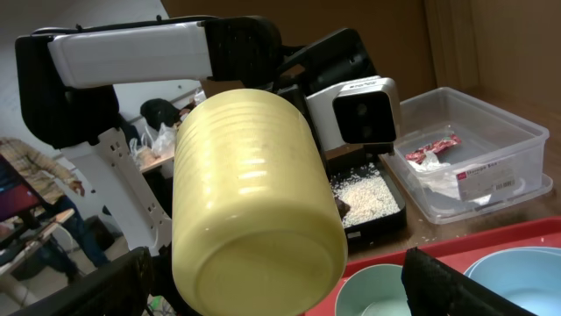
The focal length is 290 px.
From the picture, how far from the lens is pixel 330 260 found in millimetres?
97

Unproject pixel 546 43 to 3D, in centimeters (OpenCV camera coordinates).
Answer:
(50.9, -21.5, 53.5)

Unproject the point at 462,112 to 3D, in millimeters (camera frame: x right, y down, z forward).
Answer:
(391, -94, 596)

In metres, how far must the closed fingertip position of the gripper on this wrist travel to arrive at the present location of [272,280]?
0.007

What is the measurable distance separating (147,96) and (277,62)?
8.280ft

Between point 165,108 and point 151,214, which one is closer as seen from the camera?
point 151,214

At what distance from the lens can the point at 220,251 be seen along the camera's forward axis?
0.288ft

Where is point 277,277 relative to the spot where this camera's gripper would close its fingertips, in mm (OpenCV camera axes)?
(0, 6, 2)

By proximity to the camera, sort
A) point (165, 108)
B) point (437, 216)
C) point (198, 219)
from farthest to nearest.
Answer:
point (165, 108) > point (437, 216) > point (198, 219)

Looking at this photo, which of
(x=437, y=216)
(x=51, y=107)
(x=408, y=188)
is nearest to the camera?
(x=51, y=107)

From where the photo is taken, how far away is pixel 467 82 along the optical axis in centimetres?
79.1

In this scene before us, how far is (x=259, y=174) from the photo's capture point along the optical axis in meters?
0.098

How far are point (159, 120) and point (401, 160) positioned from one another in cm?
225.3

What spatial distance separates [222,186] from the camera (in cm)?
9.5

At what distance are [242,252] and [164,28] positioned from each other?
0.268m

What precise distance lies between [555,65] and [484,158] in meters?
0.325

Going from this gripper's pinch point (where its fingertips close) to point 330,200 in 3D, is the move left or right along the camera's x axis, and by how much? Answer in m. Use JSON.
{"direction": "right", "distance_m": 0.020}

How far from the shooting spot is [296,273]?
0.318ft

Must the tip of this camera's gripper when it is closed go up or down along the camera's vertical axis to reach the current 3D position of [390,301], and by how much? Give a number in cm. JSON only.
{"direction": "down", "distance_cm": 15.9}

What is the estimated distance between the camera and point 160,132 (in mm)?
2282

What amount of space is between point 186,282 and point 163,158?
89.25 inches

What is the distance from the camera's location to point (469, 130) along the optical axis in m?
0.593

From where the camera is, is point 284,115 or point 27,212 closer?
point 284,115

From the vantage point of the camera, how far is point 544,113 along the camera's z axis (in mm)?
582

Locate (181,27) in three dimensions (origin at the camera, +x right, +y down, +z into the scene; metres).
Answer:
(-0.095, -0.127, 0.277)

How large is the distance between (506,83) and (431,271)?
2.677 ft

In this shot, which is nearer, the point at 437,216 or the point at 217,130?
the point at 217,130
